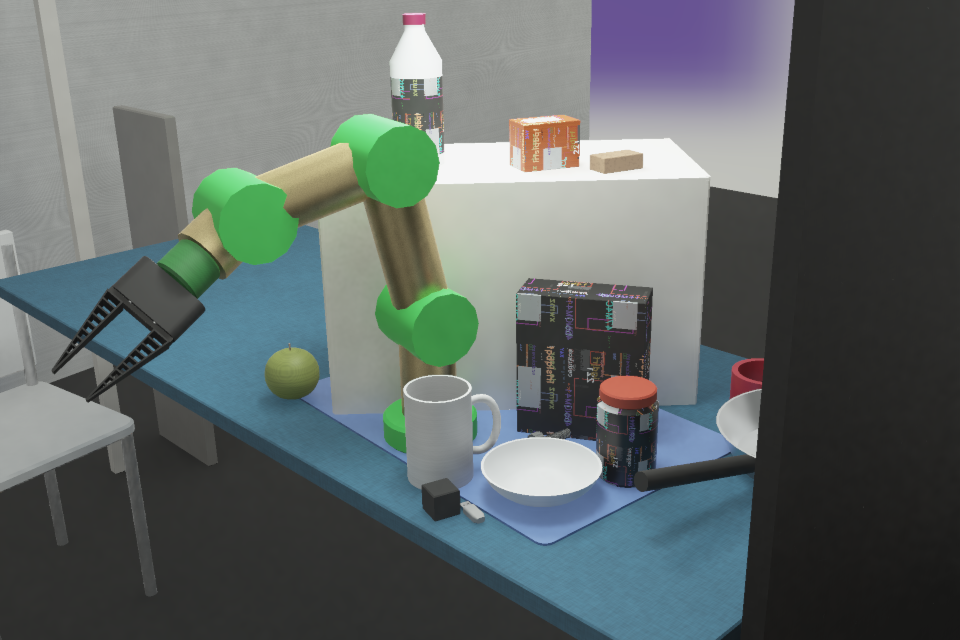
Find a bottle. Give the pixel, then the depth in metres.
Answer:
[418, 82], 1.328 metres

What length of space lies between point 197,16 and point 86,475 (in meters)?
1.83

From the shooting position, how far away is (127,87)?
3696 mm

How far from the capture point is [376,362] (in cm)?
135.9

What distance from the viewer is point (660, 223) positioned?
4.269 feet

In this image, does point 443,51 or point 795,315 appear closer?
point 795,315

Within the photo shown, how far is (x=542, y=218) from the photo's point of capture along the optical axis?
1295 millimetres

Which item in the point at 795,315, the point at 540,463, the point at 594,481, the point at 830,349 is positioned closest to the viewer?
the point at 795,315

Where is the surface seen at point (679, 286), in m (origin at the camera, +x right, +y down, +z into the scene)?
(0.261, -0.044, 1.332)

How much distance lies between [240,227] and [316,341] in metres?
0.55

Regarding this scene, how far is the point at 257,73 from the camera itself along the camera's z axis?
4161mm

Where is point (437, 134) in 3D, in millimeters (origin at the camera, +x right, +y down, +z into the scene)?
(-57, -249, 1364)

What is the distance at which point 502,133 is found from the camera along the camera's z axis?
561.2 cm

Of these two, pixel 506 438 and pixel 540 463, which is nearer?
pixel 540 463

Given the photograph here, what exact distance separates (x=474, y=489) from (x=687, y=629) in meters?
0.33

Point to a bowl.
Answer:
(541,471)

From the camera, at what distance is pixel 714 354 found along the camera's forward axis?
1564 millimetres

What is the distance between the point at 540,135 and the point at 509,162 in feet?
0.28

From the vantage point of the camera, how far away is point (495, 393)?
4.525ft
